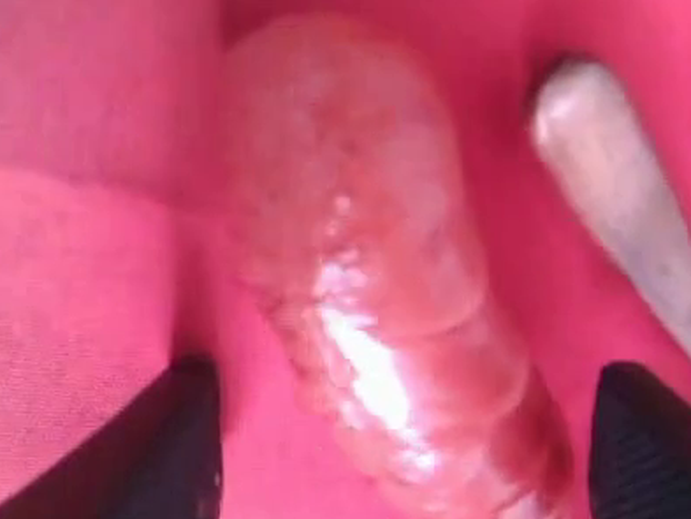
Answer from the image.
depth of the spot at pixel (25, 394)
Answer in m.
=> Roughly 0.116 m from the viewpoint.
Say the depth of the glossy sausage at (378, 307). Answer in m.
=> 0.095 m or so.
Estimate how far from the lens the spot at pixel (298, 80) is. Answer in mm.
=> Roughly 91 mm.
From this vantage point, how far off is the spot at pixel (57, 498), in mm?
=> Depth: 85 mm.
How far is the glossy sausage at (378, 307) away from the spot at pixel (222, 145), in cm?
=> The distance is about 2.6 cm.
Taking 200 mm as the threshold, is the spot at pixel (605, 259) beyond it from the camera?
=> no
